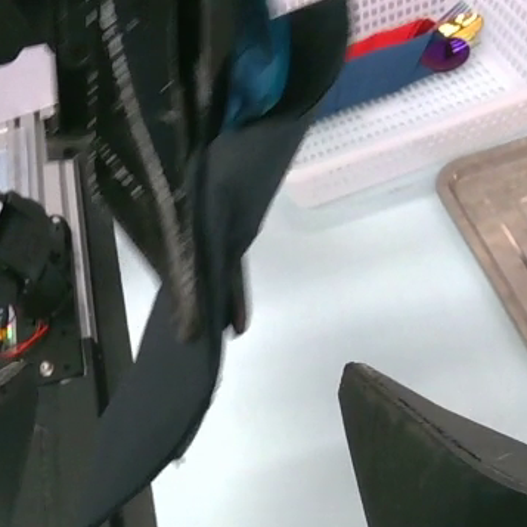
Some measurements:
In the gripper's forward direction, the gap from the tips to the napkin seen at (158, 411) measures 14 millimetres.
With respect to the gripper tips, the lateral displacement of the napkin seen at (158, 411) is 10 millimetres to the left.
